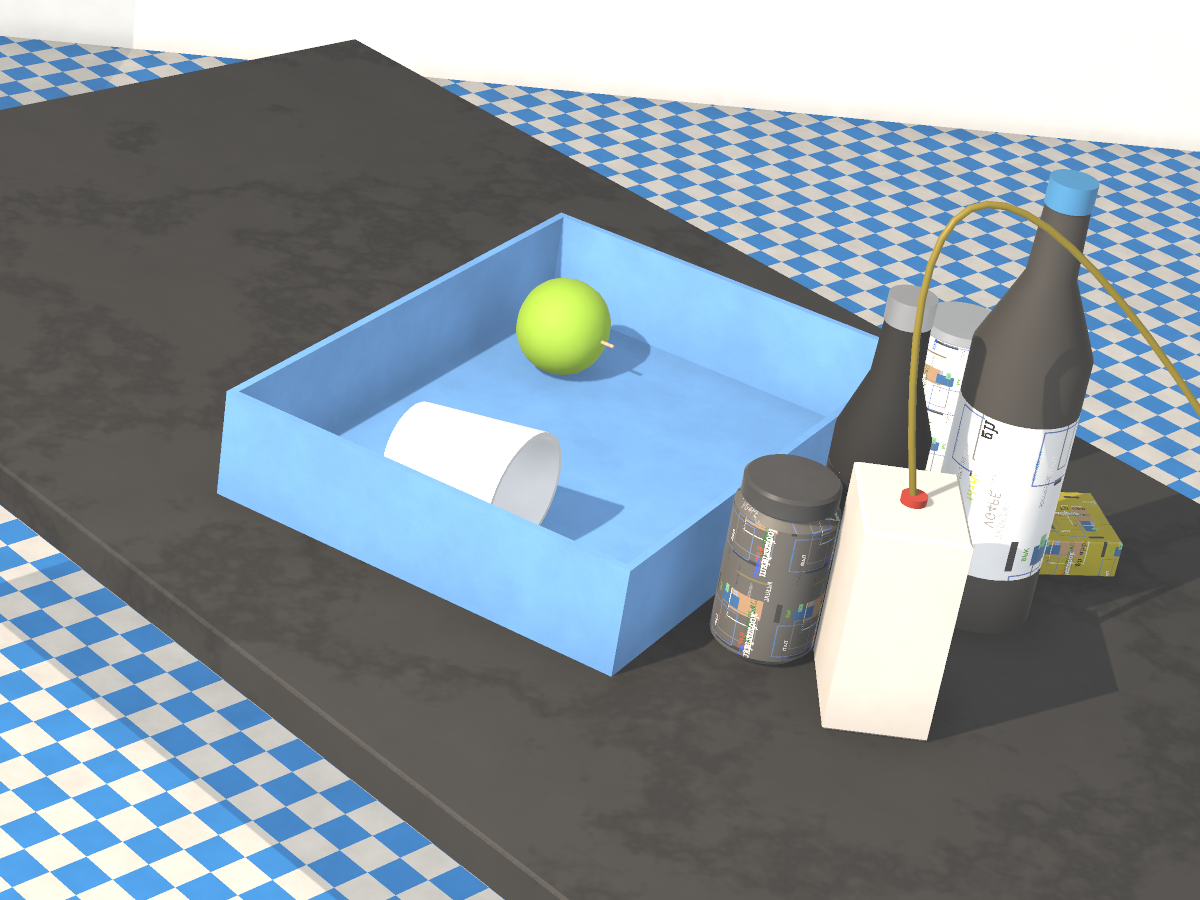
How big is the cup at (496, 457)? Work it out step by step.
Actual size ~ 11.0 cm
Edges: (403, 416), (557, 484)
Size in pixels = sqrt((557 - 403)**2 + (484 - 416)**2) = 168 px
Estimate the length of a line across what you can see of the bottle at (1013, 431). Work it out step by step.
Actual size ~ 7.5 cm
Edges: (954, 416), (1071, 446)
Size in pixels = sqrt((1071 - 954)**2 + (446 - 416)**2) = 121 px
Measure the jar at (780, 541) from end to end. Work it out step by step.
Actual size ~ 12.9 cm
Edges: (756, 662), (798, 456)
Size in pixels = sqrt((798 - 756)**2 + (662 - 456)**2) = 210 px
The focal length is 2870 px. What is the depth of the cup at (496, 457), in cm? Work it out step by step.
Depth = focal length * actual size / size in pixels = 2870 * 11.0 / 168 = 187.9 cm
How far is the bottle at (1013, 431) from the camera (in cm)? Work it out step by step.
Depth = focal length * actual size / size in pixels = 2870 * 7.5 / 121 = 177.9 cm
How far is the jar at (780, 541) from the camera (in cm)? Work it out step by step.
Depth = focal length * actual size / size in pixels = 2870 * 12.9 / 210 = 176.3 cm
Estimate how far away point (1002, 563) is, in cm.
181.1
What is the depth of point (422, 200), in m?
2.289
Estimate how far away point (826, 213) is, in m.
4.369
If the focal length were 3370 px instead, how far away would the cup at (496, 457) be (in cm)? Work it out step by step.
Depth = focal length * actual size / size in pixels = 3370 * 11.0 / 168 = 220.7 cm
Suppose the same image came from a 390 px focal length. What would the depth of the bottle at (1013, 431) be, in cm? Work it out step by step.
Depth = focal length * actual size / size in pixels = 390 * 7.5 / 121 = 24.2 cm
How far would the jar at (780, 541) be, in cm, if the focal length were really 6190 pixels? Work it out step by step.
Depth = focal length * actual size / size in pixels = 6190 * 12.9 / 210 = 380.2 cm
